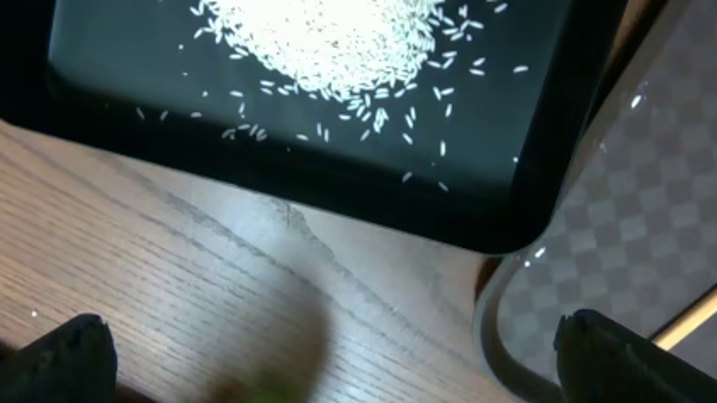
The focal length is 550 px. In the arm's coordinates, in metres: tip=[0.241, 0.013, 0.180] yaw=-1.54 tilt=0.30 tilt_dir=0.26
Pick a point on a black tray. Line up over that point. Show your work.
Black tray: pixel (82, 60)
Spot straight below the gripper: (354, 155)
Error right in the picture ~ -0.143 m
Error up in the picture ~ 0.046 m
Picture right, in the arm's axes = (cos(yaw), sin(yaw)) = (cos(-1.54), sin(-1.54)) = (0.031, -1.000)
Picture up, in the arm's axes = (-sin(yaw), cos(yaw)) = (1.000, 0.031)
Move = error right * picture right + error up * picture up = -0.143 * (0.031, -1.000) + 0.046 * (1.000, 0.031) = (0.042, 0.144) m
Target = tip + move = (0.241, 0.013) + (0.042, 0.144) = (0.283, 0.157) m
Length of the move = sqrt(0.042**2 + 0.144**2) = 0.150 m
Already lined up (within 0.02 m)? 0.150 >= 0.02, so no
